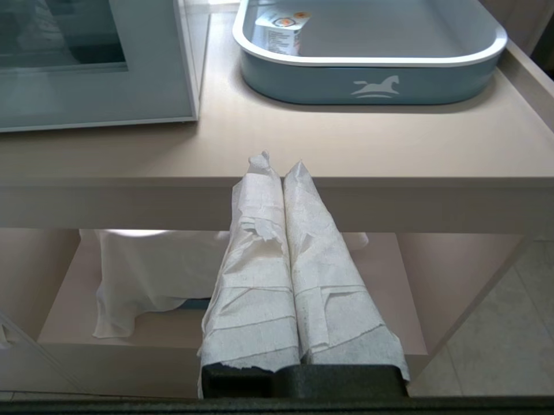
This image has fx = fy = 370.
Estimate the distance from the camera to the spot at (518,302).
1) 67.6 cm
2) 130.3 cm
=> 2
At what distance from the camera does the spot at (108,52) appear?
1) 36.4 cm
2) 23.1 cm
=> 1
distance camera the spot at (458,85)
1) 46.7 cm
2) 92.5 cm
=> 1
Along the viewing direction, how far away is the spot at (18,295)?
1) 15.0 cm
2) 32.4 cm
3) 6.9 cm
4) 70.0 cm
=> 4
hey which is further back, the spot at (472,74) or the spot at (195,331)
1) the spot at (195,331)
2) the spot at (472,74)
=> 1
